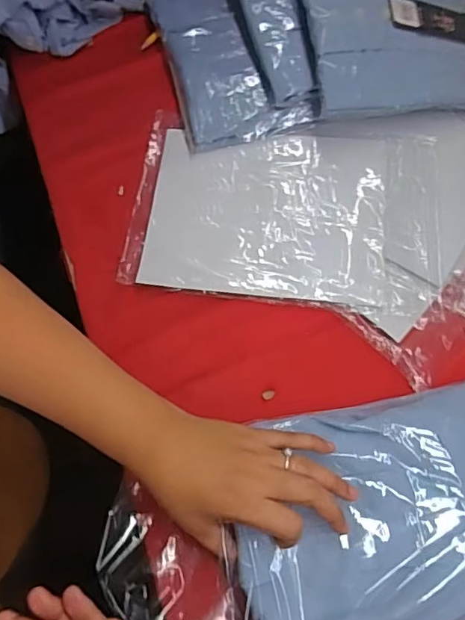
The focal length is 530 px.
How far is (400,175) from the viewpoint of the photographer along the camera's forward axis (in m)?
0.589

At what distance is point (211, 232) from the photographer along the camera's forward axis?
0.576 m

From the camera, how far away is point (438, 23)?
0.601m

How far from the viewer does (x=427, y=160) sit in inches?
23.44

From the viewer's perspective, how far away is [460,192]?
579mm

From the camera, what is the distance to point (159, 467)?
408 millimetres

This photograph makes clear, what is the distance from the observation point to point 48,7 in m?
0.637

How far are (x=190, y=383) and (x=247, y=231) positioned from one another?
6.92 inches

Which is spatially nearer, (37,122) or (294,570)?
(294,570)

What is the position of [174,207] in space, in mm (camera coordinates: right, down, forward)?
(-64, -114, 592)

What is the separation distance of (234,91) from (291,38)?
8.6 cm

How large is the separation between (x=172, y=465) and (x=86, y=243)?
0.279 meters

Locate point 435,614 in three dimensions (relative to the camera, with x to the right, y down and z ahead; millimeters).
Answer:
(166, 250, 418)

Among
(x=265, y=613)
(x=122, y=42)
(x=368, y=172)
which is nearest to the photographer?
(x=265, y=613)

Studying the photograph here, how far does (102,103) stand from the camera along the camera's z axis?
25.50 inches

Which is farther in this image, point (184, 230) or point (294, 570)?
point (184, 230)

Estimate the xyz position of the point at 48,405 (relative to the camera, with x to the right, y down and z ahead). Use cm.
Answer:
(-13.3, 7.0, 38.7)

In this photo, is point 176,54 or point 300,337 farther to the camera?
point 176,54

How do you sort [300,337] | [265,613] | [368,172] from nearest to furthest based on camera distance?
[265,613] → [300,337] → [368,172]

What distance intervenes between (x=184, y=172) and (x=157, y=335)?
0.196 metres

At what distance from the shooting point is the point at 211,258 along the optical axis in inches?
22.03

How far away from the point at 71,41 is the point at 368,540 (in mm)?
649
